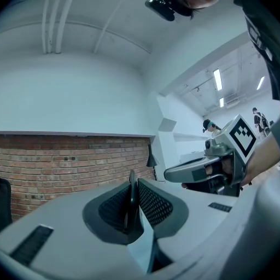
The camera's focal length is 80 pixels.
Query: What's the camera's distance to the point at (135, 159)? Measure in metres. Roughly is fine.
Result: About 1.05 m.
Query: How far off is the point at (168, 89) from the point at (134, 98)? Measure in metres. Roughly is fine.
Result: About 0.62 m.
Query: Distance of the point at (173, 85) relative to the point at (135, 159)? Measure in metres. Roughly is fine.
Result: About 1.29 m.
